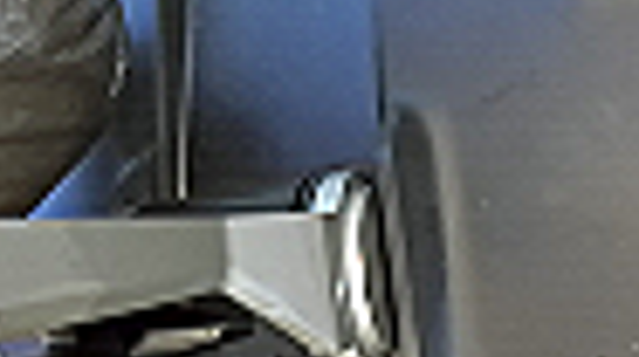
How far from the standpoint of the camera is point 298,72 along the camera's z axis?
47.2 cm

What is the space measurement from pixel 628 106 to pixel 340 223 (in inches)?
7.67

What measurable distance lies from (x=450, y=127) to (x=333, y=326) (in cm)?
15.8

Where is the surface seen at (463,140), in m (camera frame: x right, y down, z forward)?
(0.095, -0.025, 0.401)

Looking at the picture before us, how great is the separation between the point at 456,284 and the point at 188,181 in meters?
0.24

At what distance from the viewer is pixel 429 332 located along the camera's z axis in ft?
1.26

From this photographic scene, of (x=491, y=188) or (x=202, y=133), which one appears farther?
(x=202, y=133)

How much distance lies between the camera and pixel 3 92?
1.057 ft

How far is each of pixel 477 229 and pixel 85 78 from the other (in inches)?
9.75

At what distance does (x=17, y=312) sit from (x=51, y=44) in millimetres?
196

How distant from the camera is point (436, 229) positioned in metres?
0.40

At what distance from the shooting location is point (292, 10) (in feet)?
1.58

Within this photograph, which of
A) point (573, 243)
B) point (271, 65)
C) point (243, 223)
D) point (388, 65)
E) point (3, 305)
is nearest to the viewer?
point (3, 305)

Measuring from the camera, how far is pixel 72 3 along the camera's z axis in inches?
13.53

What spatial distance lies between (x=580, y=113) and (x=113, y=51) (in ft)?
0.94

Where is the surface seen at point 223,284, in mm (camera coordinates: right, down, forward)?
(-39, 43, 257)

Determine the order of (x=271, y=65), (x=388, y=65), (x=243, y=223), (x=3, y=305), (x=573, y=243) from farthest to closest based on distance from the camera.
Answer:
(x=271, y=65) → (x=388, y=65) → (x=573, y=243) → (x=243, y=223) → (x=3, y=305)

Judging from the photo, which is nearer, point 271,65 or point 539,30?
point 539,30

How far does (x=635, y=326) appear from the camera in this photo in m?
0.35

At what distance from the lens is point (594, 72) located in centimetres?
38.1

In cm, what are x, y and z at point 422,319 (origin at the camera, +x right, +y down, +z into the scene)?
(6.5, 8.9, 38.6)

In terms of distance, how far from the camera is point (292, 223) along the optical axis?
0.997 feet
